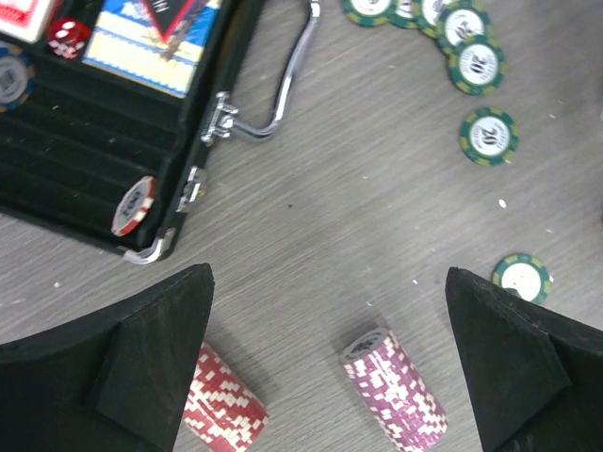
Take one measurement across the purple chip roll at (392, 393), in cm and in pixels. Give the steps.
Physical size ≈ 3.6 cm
Endpoints: (370, 409), (420, 375)
Size in pixels = √((420 - 370)² + (409 - 375)²) = 60 px
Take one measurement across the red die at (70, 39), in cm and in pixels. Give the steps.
Physical size ≈ 2.2 cm
Endpoints: (50, 27), (83, 47)
Size in pixels = √((83 - 50)² + (47 - 27)²) = 39 px
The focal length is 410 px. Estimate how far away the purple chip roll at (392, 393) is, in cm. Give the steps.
Depth = focal length × physical size / size in pixels = 410 × 3.6 / 60 = 24.6 cm
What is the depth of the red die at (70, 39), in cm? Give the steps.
Depth = focal length × physical size / size in pixels = 410 × 2.2 / 39 = 23.1 cm
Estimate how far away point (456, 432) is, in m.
0.278
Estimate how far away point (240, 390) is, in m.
0.249
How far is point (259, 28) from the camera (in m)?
0.275
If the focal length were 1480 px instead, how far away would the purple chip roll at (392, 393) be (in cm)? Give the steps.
Depth = focal length × physical size / size in pixels = 1480 × 3.6 / 60 = 88.8 cm
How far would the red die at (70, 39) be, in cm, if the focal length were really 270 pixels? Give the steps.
Depth = focal length × physical size / size in pixels = 270 × 2.2 / 39 = 15.2 cm
